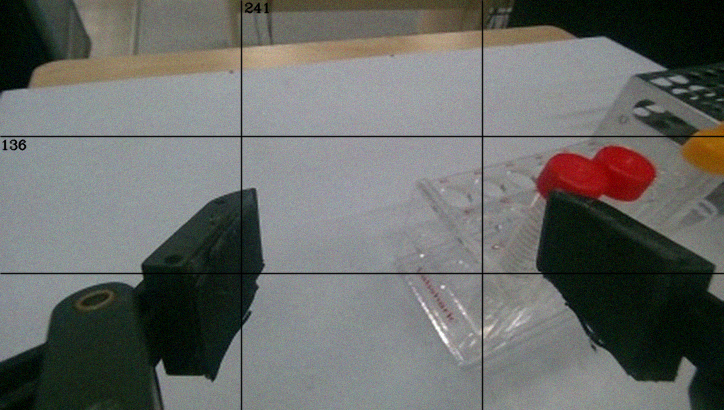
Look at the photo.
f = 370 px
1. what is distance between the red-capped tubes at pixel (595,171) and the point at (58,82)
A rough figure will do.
~494 mm
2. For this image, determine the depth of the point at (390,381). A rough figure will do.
196 mm.
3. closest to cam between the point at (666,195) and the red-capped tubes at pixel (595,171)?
That's the red-capped tubes at pixel (595,171).
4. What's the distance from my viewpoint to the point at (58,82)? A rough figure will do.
Looks like 390 mm.
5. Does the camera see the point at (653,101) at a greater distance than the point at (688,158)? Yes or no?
yes
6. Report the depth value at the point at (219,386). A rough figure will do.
The point at (219,386) sits about 186 mm away.
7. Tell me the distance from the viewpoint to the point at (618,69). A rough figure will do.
Approximately 522 mm.
